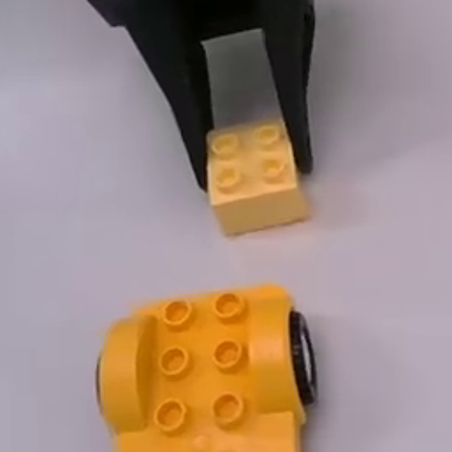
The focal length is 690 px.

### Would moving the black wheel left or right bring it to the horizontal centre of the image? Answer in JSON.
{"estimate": "left"}

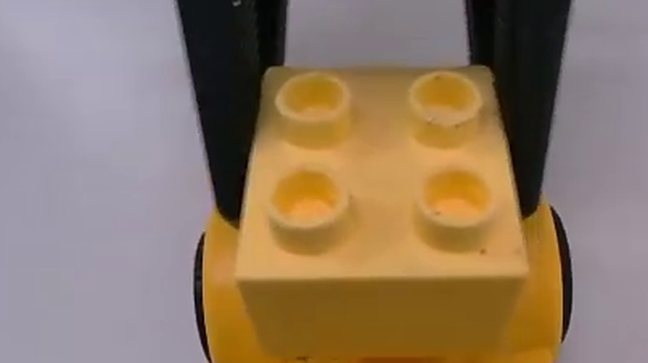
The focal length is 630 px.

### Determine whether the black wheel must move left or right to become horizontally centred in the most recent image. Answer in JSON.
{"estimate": "right"}

